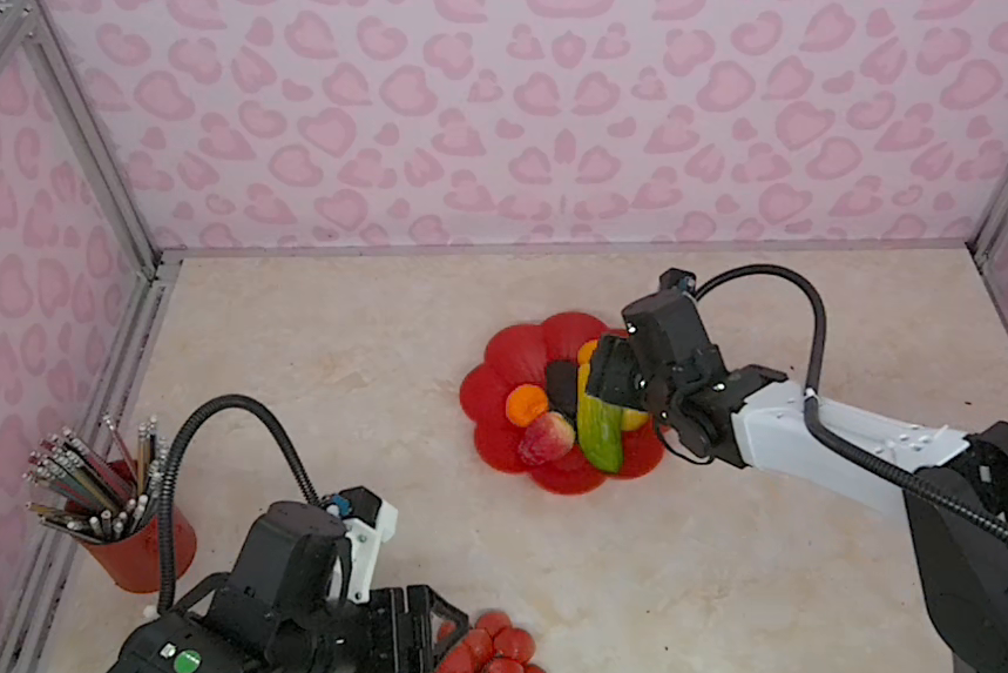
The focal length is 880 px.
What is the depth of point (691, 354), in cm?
75.7
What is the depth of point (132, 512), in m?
0.809
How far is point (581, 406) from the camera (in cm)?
99.0
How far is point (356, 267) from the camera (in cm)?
122.4
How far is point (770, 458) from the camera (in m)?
0.678
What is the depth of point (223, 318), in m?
1.178
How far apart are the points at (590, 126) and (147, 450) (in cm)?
64.6
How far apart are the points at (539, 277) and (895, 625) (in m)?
0.602
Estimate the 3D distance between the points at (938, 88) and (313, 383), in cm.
85.5
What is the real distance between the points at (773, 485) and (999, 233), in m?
0.538
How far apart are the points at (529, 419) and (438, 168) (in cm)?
37.1
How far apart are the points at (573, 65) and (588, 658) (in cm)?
67.0
